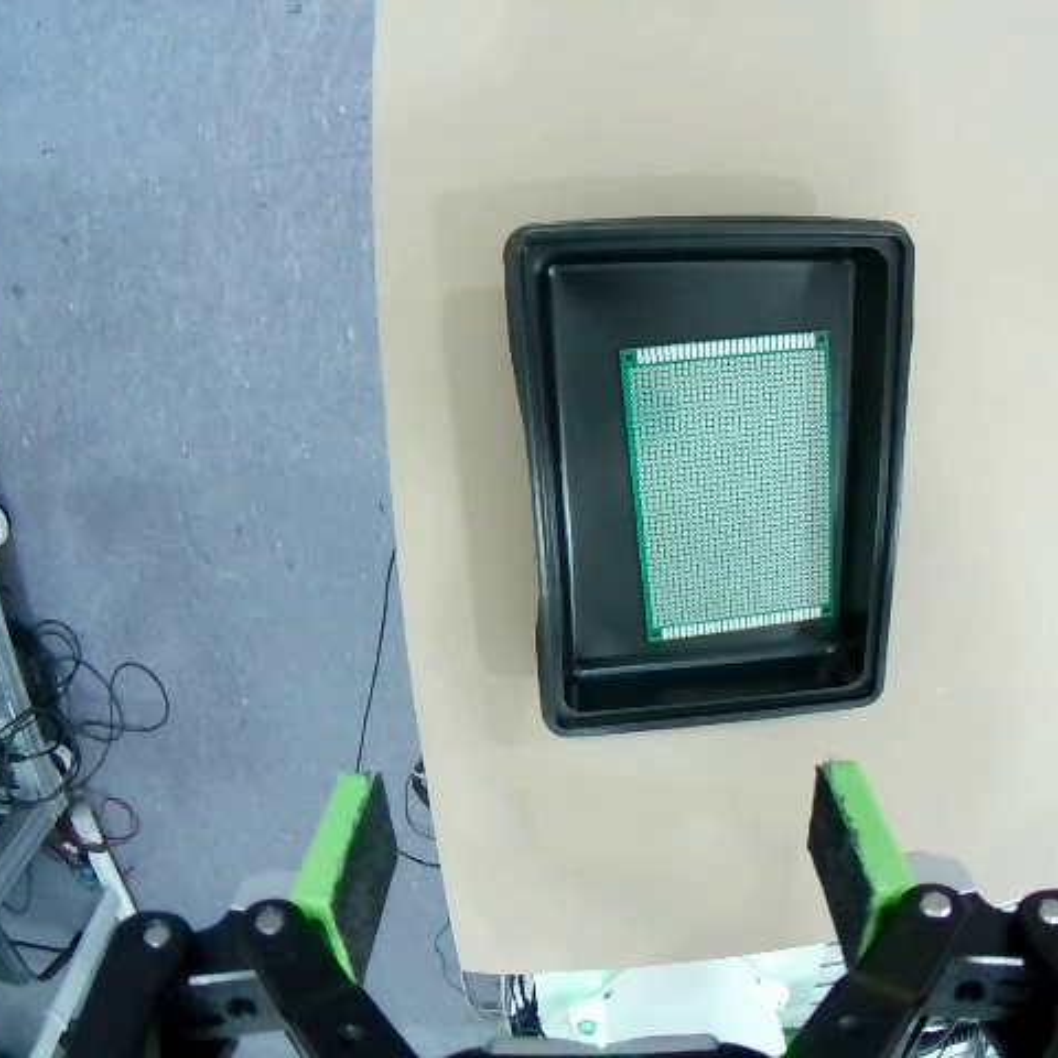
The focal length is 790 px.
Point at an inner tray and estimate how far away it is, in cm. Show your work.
Location: (598, 287)
Endpoints: (533, 481), (900, 452)
Size in pixels = √((900 − 533)² + (481 − 452)²) = 368 px
Physical size ≈ 13.2 cm
Distance = focal length × physical size ÷ size in pixels = 790 × 13.2 ÷ 368 = 28.3 cm
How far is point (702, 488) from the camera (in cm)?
30.3
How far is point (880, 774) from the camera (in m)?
0.364
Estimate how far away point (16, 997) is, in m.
1.302
